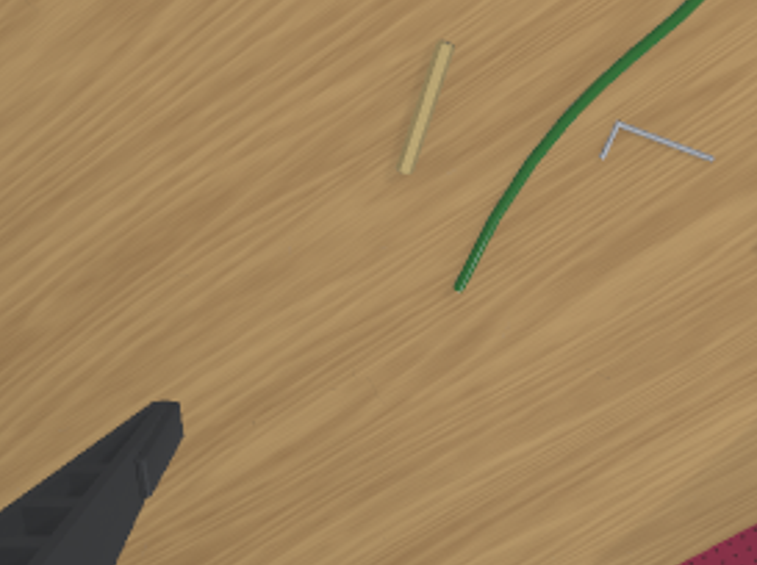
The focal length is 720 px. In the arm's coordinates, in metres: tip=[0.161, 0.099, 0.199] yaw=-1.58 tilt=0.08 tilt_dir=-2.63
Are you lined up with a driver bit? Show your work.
Driver bit: pixel (425, 106)
Going straight down, the gripper lands at: (434, 91)
Error right in the picture: about -0.005 m
Error up in the picture: about -0.007 m
Picture right, in the arm's axes = (cos(yaw), sin(yaw)) = (cos(-1.58), sin(-1.58)) = (-0.009, -1.000)
Picture up, in the arm's axes = (-sin(yaw), cos(yaw)) = (1.000, -0.009)
Move = error right * picture right + error up * picture up = -0.005 * (-0.009, -1.000) + (-0.007) * (1.000, -0.009) = (-0.007, 0.005) m
New position = tip + move = (0.161, 0.099) + (-0.007, 0.005) = (0.154, 0.104) m
Distance to move = sqrt((-0.007)^2 + 0.005^2) = 0.009 m
Lined up (within 0.02 m)? 0.009 < 0.02, so yes
